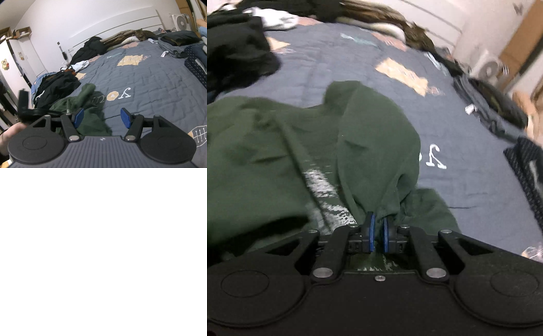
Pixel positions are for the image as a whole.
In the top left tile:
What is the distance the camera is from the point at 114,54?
1.011 m

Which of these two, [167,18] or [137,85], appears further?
[167,18]

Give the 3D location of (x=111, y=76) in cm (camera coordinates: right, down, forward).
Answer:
(5.7, -6.8, 60.2)

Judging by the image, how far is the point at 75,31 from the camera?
159.4cm

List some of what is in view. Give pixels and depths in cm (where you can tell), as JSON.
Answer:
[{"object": "fan", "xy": [181, 23]}, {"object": "cat", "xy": [143, 34], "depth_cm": 107.8}]

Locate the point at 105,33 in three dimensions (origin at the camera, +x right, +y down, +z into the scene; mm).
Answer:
(64, -934, 1480)

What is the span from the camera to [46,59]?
2.092 meters

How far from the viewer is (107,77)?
61.7 cm

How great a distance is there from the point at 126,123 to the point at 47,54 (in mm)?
2508

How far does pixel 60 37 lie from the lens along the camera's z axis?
1727 millimetres

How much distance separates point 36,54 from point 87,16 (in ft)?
5.442

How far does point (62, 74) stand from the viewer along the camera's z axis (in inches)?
28.49

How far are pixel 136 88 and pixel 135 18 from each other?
1.485 metres

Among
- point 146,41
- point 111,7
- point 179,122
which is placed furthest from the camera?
point 111,7

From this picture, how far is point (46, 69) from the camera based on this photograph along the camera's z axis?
7.404 ft

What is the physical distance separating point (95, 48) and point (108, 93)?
1023 millimetres

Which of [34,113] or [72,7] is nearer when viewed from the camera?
[34,113]

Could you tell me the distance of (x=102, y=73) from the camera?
71.4cm
